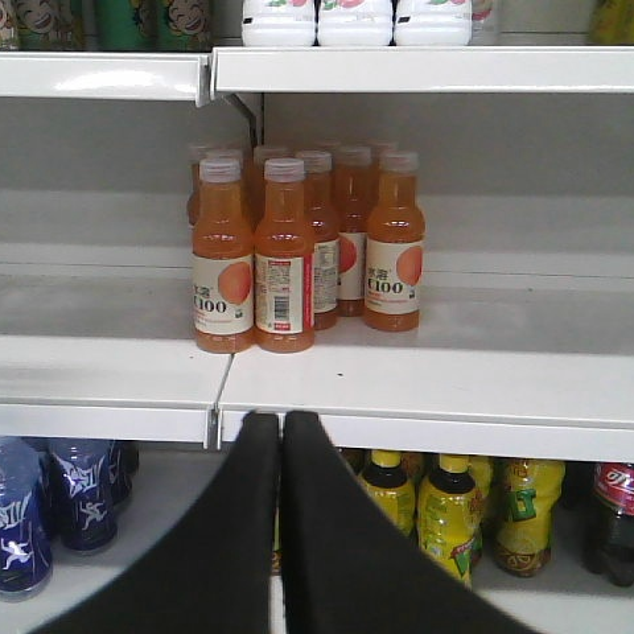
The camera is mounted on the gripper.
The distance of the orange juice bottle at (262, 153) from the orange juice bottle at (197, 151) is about 10.9 centimeters.
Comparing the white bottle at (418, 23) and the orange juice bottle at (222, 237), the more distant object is the orange juice bottle.
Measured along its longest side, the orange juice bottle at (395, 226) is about 19.5 centimeters.
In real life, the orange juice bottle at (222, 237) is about 19.7 centimeters long.
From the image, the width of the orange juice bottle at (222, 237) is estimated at 5.7 centimeters.
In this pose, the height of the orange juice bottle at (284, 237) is 18.9 centimeters.
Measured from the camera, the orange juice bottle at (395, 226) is 70.3 centimeters away.
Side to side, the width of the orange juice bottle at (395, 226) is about 5.8 centimeters.
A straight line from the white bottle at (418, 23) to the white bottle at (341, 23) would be 6.2 centimeters long.
